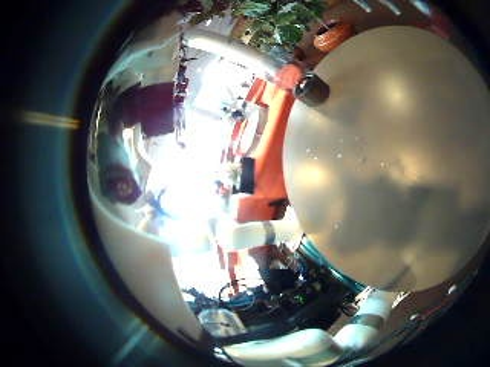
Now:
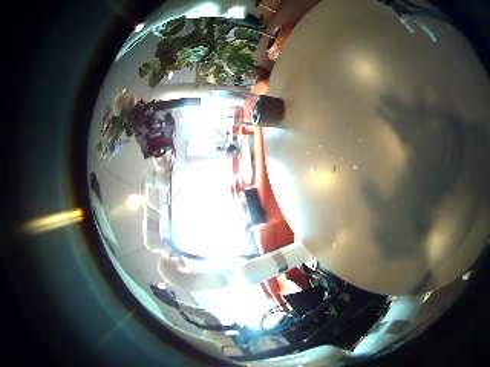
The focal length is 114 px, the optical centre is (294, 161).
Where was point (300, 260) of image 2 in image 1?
[288, 237]
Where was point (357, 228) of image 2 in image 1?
[365, 215]
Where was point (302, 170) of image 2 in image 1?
[327, 153]
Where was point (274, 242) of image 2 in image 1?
[250, 215]
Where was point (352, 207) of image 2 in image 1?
[367, 195]
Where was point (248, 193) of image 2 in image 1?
[245, 161]
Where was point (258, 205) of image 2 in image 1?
[250, 175]
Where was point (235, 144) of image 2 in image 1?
[242, 111]
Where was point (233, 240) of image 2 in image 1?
[207, 202]
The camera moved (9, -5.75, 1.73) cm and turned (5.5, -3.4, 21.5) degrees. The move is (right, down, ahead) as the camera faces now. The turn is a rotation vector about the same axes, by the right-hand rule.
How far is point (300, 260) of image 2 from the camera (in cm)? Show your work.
Match in image 1: (288, 237)
Lens distortion: too large to triangulate
Depth by eye ≈ 36.1 cm
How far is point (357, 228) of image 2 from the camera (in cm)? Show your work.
Match in image 1: (365, 215)
Lens distortion: too large to triangulate
Depth by eye ≈ 18.5 cm
